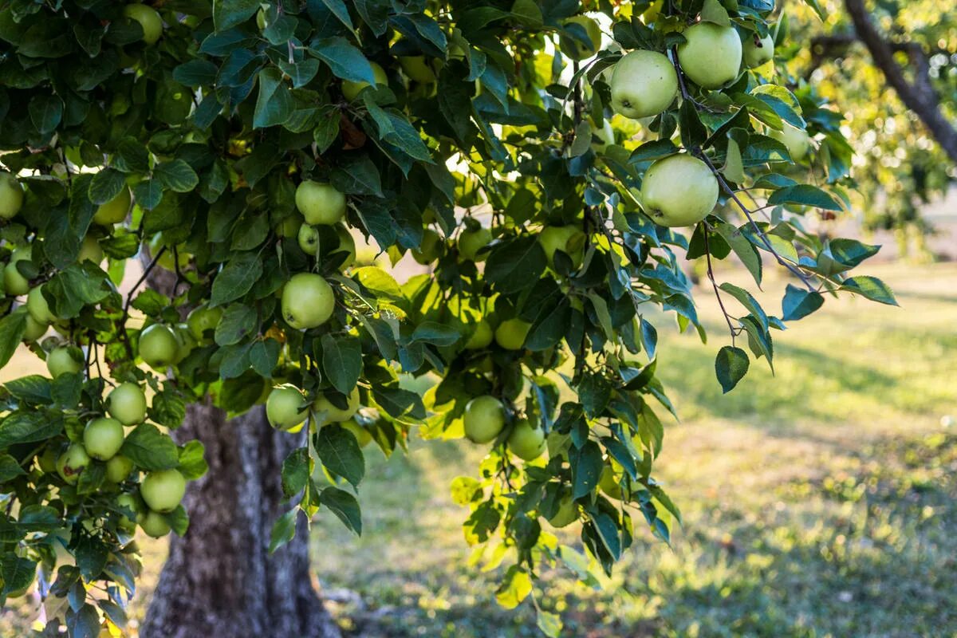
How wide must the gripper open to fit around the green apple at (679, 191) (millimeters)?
Approximately 72 mm.
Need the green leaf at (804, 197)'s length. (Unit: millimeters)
Approximately 64 mm.
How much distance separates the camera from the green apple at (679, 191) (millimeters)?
Close to 1167 mm.
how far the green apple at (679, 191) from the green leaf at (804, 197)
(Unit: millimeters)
Roughly 127 mm.
